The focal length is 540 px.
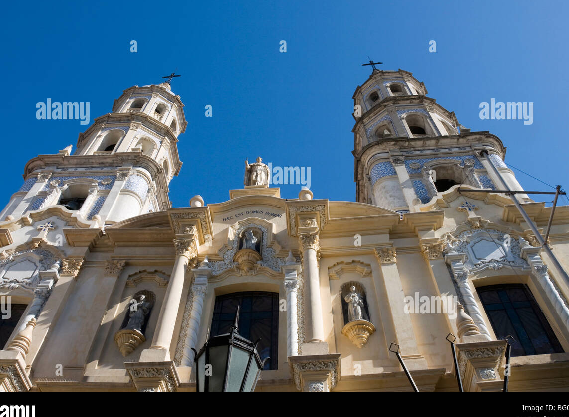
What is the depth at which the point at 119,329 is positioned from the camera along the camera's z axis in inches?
616

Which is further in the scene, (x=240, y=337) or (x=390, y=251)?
(x=390, y=251)

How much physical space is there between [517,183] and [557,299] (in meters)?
8.41

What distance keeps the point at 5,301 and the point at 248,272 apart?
777 cm

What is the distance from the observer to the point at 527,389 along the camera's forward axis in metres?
12.8

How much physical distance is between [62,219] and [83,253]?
3.13 metres

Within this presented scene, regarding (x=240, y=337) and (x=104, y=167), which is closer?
(x=240, y=337)

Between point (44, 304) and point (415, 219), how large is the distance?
12.2 meters

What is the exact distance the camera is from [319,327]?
14.1 meters

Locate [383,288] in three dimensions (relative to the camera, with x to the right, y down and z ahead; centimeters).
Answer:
(294, 237, 1616)

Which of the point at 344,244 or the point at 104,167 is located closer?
the point at 344,244

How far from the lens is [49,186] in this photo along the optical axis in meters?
24.7

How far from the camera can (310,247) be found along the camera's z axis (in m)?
17.0

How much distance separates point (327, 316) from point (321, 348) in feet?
8.84

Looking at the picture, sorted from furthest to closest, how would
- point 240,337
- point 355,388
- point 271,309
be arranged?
point 271,309 > point 355,388 > point 240,337

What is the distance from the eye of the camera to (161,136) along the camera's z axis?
3160cm

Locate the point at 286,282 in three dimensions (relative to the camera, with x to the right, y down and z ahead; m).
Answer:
(0.06, 2.18, 15.92)

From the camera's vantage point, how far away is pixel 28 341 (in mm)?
14475

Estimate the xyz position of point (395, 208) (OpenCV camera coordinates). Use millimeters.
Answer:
(4462, -11, 21931)

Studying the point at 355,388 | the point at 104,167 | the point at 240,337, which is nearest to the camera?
the point at 240,337

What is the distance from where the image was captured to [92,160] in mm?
26701

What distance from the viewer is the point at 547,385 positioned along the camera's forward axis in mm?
12831

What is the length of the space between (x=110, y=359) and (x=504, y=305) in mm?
11333
